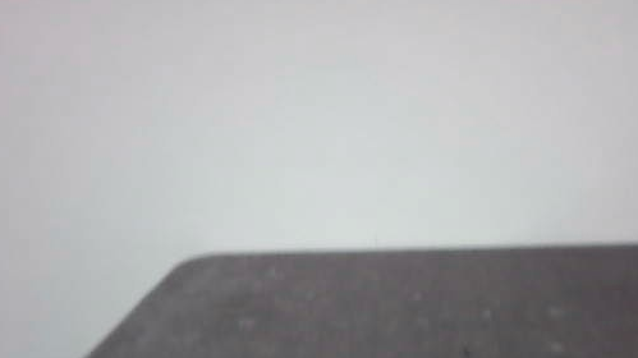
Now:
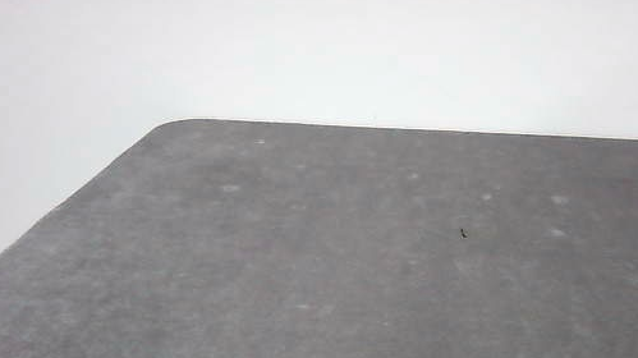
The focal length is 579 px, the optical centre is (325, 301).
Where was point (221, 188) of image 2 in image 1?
[238, 323]
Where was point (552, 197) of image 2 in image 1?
[550, 310]
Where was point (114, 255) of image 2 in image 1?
out of view
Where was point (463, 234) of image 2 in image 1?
[467, 354]
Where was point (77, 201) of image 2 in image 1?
[106, 347]
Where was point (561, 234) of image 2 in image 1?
[561, 348]
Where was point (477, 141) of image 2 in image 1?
[474, 257]
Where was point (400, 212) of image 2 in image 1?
[406, 336]
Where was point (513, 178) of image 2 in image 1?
[510, 292]
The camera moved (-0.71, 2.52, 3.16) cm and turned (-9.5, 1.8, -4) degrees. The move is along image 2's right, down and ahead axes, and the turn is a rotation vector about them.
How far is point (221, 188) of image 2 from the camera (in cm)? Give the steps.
Same point in image 1: (238, 323)
Lens distortion: small
Without the rotation = (238, 323) rotated by (9.5, -1.8, 4) degrees = (221, 220)
Shift in y = 220 - 188 = 32 px
Pixels from centre = 220 - 301 = -81 px
Depth = (focal length * move down - pixels from centre * move ahead) / shift = (579 * 2.52 - (-81) * 3.16) / 32 = (1459.08 - (-255.96)) / 32 = 1715.04 / 32 = 53.6 cm
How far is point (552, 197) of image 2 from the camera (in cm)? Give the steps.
Same point in image 1: (550, 310)
Lens distortion: small
Without the rotation = (550, 310) rotated by (9.5, -1.8, 4) degrees = (533, 229)
Shift in y = 229 - 197 = 32 px
Pixels from centre = 229 - 301 = -72 px
Depth = (focal length * move down - pixels from centre * move ahead) / shift = (579 * 2.52 - (-72) * 3.16) / 32 = (1459.08 - (-227.52)) / 32 = 1686.6 / 32 = 52.7 cm
